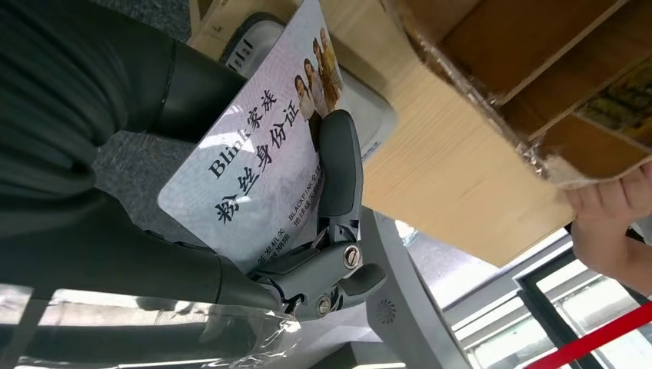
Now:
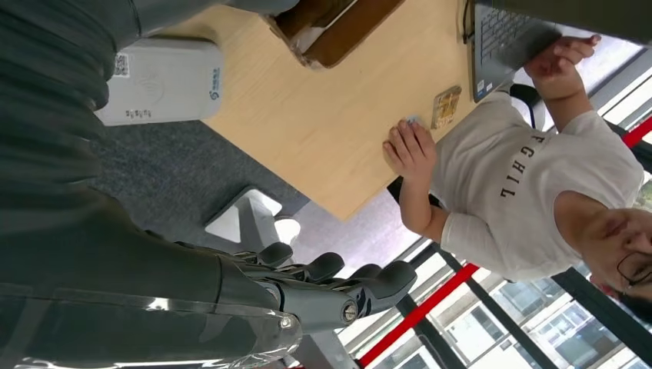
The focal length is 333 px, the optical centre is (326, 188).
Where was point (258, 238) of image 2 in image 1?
[379, 243]
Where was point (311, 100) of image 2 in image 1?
[485, 147]
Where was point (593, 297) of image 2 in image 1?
out of view
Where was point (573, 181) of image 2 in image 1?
out of view
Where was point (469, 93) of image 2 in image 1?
out of view
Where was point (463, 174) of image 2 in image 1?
out of view
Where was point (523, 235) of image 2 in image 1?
out of view
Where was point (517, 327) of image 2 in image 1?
out of view
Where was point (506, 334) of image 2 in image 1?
out of view
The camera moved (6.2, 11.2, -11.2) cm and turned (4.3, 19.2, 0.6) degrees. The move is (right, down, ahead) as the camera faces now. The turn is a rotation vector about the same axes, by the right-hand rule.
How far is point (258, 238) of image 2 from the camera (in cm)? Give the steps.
Same point in image 1: (379, 243)
Lens distortion: small
Without the rotation = (379, 243) rotated by (-4.3, -19.2, -0.6) degrees = (267, 269)
Disparity in y = 269 - 238 = 31 px
Pixels from centre = 269 - 188 = 81 px
Depth = (focal length × move down - pixels from centre × move ahead) / disparity = (333 × 11.2 - 81 × (-11.2)) / 31 = (3729.6 - (-907.2)) / 31 = 4636.8 / 31 = 149.6 cm
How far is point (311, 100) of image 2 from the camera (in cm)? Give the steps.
Same point in image 1: (485, 147)
Lens distortion: small
Without the rotation = (485, 147) rotated by (-4.3, -19.2, -0.6) degrees = (362, 174)
Disparity in y = 174 - 100 = 74 px
Pixels from centre = 174 - 188 = -14 px
Depth = (focal length × move down - pixels from centre × move ahead) / disparity = (333 × 11.2 - (-14) × (-11.2)) / 74 = (3729.6 - 156.8) / 74 = 3572.8 / 74 = 48.3 cm
